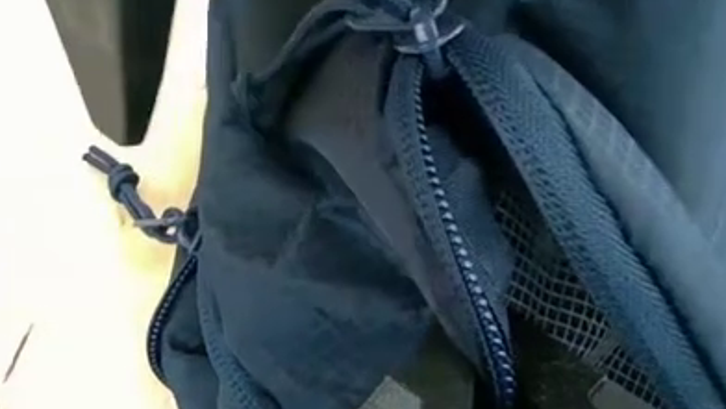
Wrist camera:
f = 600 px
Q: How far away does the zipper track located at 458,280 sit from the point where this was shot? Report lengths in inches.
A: Maybe 3.1 inches.
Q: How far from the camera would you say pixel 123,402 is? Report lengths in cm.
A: 16.5 centimeters from the camera.
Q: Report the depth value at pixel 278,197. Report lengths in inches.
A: That's 4.9 inches.
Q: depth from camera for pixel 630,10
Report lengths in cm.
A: That's 9.9 centimeters.
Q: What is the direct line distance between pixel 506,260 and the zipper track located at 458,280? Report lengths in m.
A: Around 0.014 meters, point to point.
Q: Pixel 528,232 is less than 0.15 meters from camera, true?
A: yes
